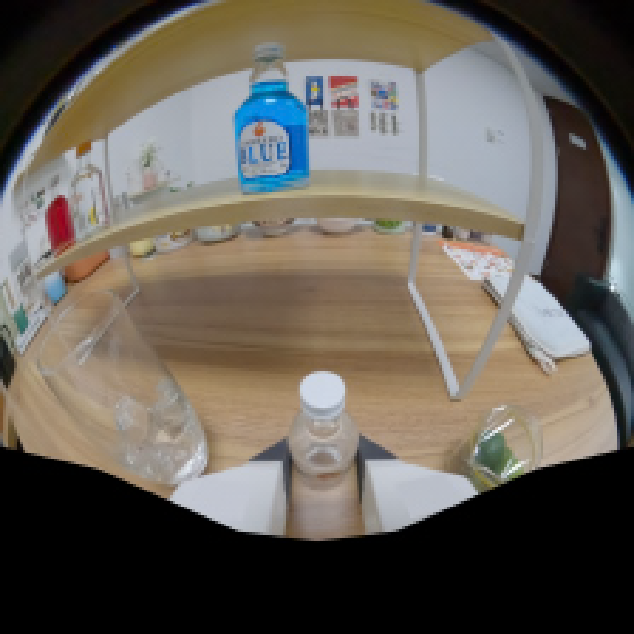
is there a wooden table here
yes
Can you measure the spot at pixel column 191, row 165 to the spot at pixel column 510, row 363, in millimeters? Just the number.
2221
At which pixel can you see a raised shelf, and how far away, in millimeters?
column 326, row 199, 99 mm
